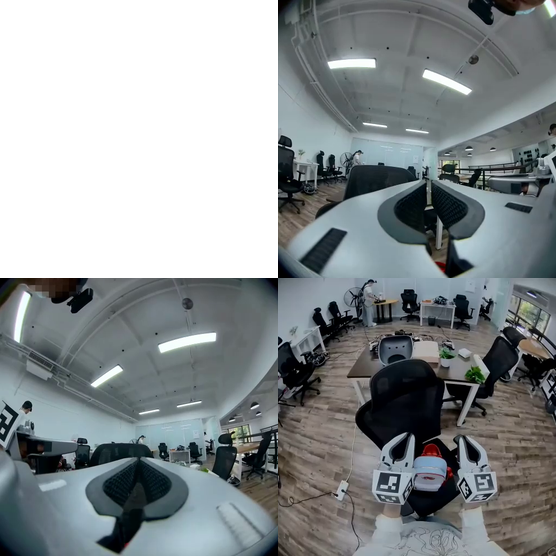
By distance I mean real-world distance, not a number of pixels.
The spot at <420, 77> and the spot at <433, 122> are 1.51 m apart.
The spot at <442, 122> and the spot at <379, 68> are 2.08 m apart.
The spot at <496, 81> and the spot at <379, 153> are 3.11 m apart.
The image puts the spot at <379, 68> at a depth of 1.00 m.
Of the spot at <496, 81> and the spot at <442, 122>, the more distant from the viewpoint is the spot at <442, 122>.
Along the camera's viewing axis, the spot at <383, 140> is 2.54 m out.
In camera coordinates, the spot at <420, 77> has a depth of 1.12 m.
